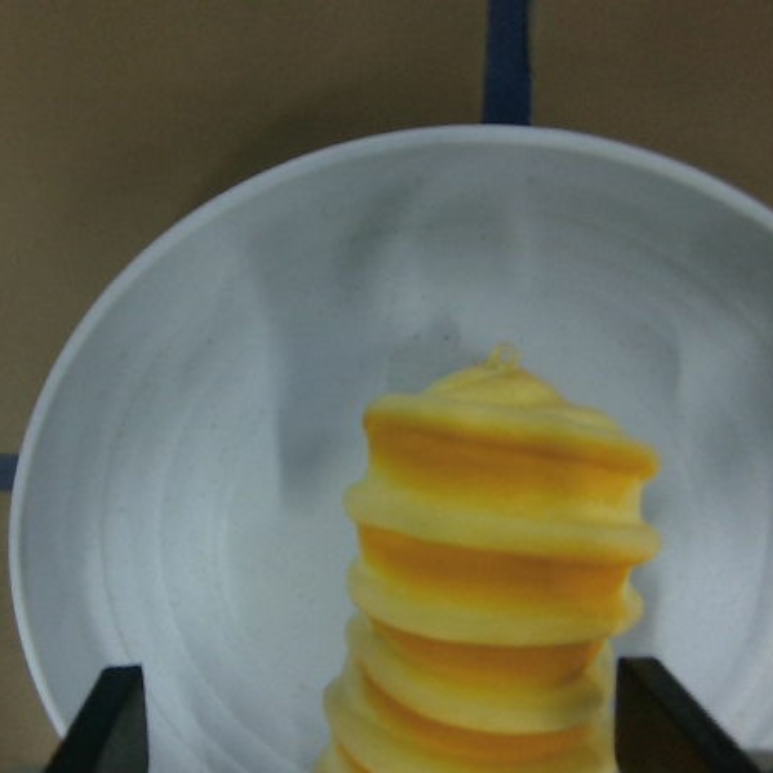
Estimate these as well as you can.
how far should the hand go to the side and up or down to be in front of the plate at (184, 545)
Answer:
0.046 m left; 0.017 m up.
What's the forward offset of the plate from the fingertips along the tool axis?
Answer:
0.037 m.
